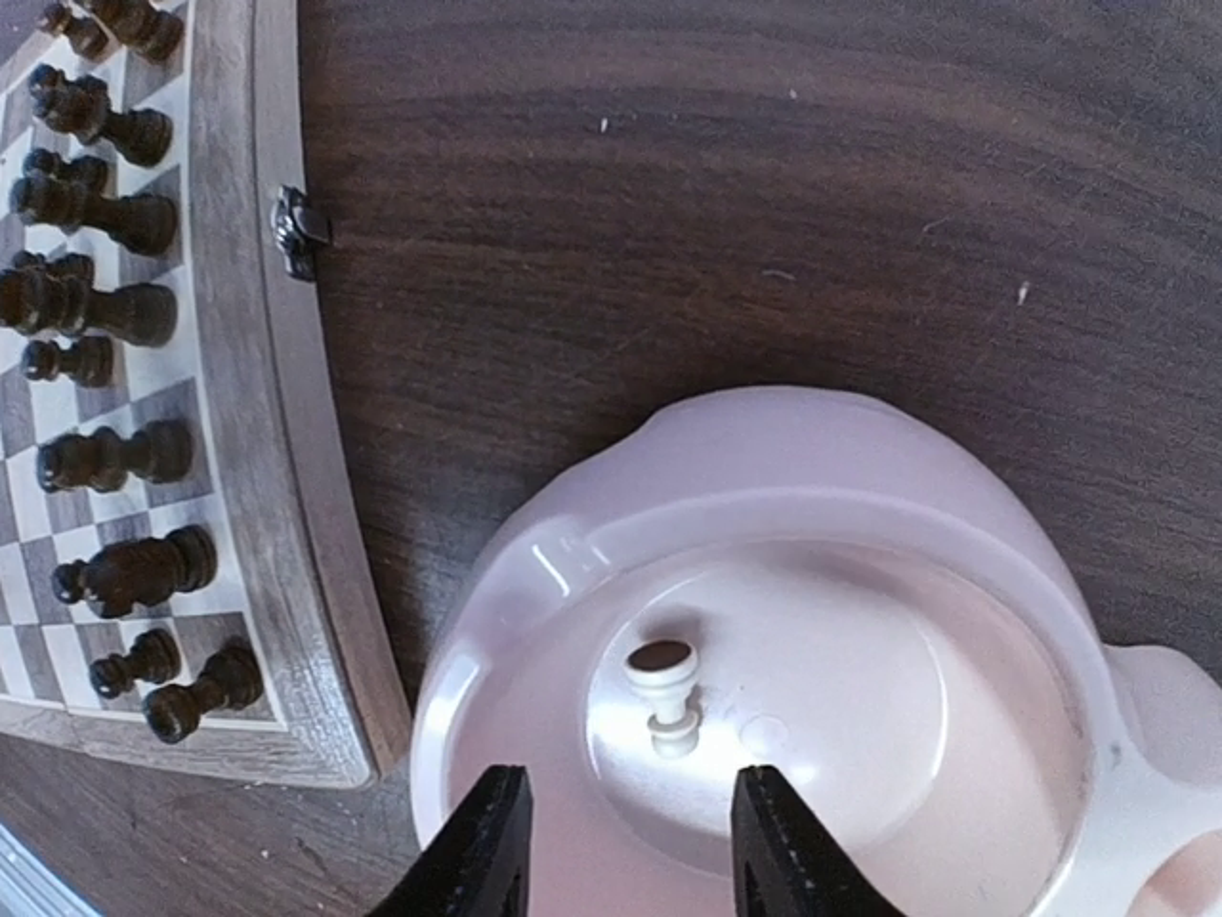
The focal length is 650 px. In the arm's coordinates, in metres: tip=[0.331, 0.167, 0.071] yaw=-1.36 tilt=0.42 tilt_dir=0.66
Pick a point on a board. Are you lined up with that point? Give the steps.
Board: at (239, 373)
Spot straight below the gripper: (670, 687)
Error right in the picture ≈ -0.100 m
Error up in the picture ≈ 0.074 m
Picture right, in the arm's axes = (cos(yaw), sin(yaw)) = (cos(-1.36), sin(-1.36)) = (0.209, -0.978)
Picture up, in the arm's axes = (-sin(yaw), cos(yaw)) = (0.978, 0.209)
Move = error right × picture right + error up × picture up = -0.100 × (0.209, -0.978) + 0.074 × (0.978, 0.209) = (0.051, 0.113) m
Target = tip + move = (0.331, 0.167) + (0.051, 0.113) = (0.382, 0.280) m
Distance to move = √(0.051² + 0.113²) = 0.124 m
Lined up (within 0.02 m)? 0.124 ≥ 0.02, so no
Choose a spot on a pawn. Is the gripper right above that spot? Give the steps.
Pawn: at (155, 660)
Spot straight below the gripper: (670, 687)
Error right in the picture ≈ -0.138 m
Error up in the picture ≈ -0.002 m
Picture right, in the arm's axes = (cos(yaw), sin(yaw)) = (cos(-1.36), sin(-1.36)) = (0.209, -0.978)
Picture up, in the arm's axes = (-sin(yaw), cos(yaw)) = (0.978, 0.209)
Move = error right × picture right + error up × picture up = -0.138 × (0.209, -0.978) + (-0.002) × (0.978, 0.209) = (-0.031, 0.135) m
Target = tip + move = (0.331, 0.167) + (-0.031, 0.135) = (0.300, 0.302) m
Distance to move = √((-0.031)² + 0.135²) = 0.139 m
Lined up (within 0.02 m)? 0.139 ≥ 0.02, so no
